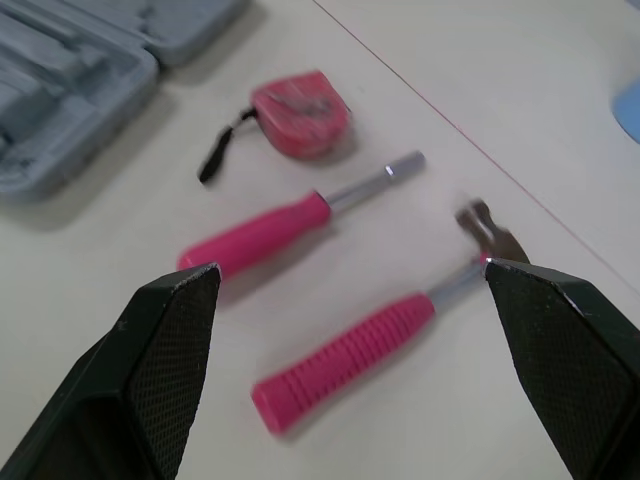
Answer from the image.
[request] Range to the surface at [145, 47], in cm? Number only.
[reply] 24.9
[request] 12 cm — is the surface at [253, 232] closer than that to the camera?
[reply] no
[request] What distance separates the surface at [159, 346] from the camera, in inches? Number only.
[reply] 2.6
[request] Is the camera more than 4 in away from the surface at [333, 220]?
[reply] yes
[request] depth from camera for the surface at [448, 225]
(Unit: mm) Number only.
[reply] 244
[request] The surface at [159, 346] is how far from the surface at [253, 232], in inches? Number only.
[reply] 5.3
